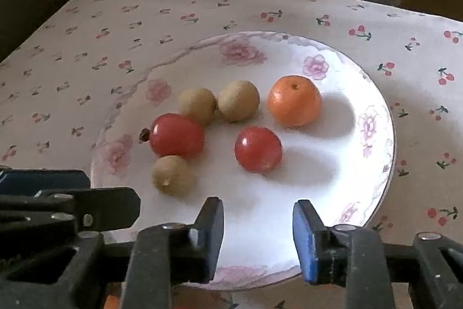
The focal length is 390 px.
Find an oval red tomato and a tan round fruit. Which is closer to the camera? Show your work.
Oval red tomato: pixel (257, 147), depth ≈ 23.3 cm
Tan round fruit: pixel (239, 97), depth ≈ 25.7 cm
Comparison: 23.3 < 25.7
Closer: oval red tomato
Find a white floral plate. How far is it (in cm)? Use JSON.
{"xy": [338, 161], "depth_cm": 23.7}
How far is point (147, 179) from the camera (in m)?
0.247
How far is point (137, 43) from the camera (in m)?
0.355
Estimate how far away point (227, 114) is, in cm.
25.9
